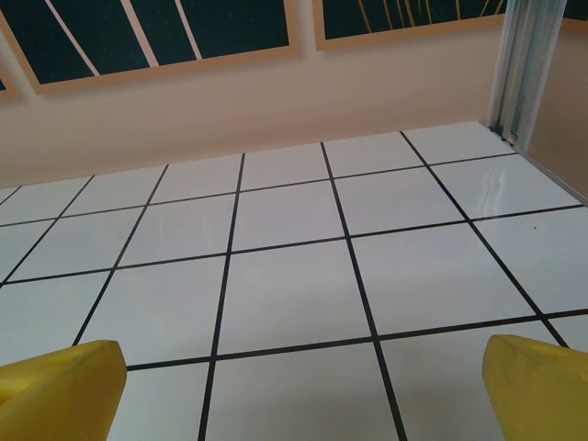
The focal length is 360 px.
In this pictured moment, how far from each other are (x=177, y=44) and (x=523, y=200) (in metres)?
0.398

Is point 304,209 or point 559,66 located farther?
point 559,66

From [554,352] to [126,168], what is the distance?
1.694ft

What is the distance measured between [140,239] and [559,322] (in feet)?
1.073

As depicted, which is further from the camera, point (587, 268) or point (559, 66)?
point (559, 66)

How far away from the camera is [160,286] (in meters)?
0.282

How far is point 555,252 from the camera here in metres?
0.255

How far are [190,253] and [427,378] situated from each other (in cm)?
20.6

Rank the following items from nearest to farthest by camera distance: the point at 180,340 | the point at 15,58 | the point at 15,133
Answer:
the point at 180,340 < the point at 15,58 < the point at 15,133

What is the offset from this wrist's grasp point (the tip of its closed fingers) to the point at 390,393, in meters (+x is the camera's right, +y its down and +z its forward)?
(0.049, 0.055, 0.097)

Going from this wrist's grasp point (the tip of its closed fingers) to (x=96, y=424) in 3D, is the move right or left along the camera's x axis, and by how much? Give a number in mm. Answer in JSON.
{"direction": "left", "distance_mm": 47}

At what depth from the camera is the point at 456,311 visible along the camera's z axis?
0.739 ft

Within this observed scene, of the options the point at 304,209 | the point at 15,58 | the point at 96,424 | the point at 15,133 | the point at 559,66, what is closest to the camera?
the point at 96,424

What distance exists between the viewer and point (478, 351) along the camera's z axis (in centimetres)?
20.2

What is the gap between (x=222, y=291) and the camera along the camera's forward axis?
0.878 ft

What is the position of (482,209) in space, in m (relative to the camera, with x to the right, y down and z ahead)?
(0.160, -0.013, 0.306)

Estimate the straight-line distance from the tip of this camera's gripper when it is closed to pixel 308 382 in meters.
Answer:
0.121

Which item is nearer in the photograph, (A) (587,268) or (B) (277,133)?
(A) (587,268)

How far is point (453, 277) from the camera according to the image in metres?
0.249

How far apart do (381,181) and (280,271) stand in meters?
0.153

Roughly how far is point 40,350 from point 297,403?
0.182 meters

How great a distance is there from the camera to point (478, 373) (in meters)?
0.192

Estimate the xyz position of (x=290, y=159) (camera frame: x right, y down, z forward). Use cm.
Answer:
(-0.3, -7.7, 43.2)

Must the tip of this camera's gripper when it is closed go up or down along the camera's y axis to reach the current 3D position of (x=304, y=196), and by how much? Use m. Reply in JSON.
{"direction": "up", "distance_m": 0.062}

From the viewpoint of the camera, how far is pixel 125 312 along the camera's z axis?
263mm

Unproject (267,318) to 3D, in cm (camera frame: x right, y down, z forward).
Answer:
(-1.7, 6.3, 24.2)

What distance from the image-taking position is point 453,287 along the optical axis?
0.242 m
